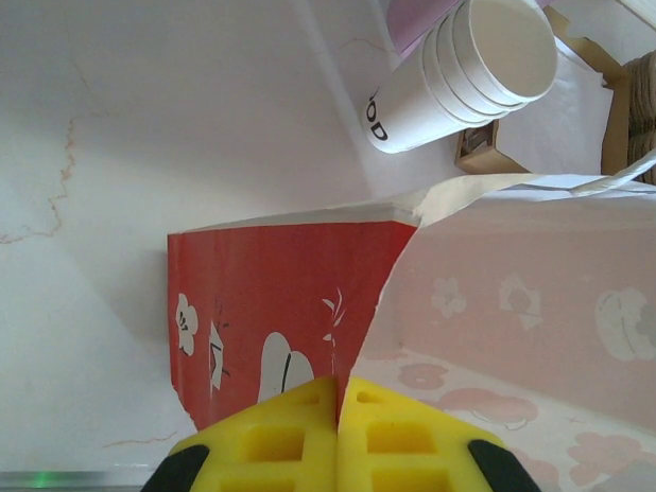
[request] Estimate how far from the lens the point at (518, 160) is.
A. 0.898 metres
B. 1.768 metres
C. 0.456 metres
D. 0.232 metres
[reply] C
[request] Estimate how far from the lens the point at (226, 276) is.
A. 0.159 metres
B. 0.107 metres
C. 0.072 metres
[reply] A
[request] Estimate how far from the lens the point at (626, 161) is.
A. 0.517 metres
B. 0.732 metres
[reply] A
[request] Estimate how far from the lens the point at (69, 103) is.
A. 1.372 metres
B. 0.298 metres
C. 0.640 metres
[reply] B
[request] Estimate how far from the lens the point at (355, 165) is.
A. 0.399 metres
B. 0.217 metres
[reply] A
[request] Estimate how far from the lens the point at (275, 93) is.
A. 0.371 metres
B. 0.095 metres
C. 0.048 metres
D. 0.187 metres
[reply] A
